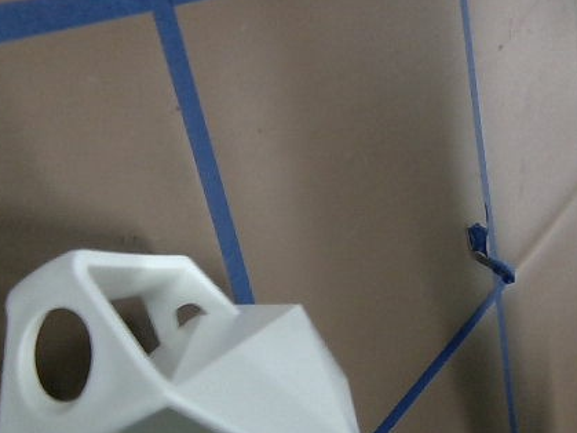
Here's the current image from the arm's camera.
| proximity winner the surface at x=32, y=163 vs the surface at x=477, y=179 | the surface at x=32, y=163 |
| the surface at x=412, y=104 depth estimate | 35.4 cm |
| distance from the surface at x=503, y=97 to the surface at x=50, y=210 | 35.4 cm |
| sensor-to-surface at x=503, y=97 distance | 45.3 cm |
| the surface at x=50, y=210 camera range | 19.1 cm |
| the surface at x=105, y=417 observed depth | 15.1 cm |
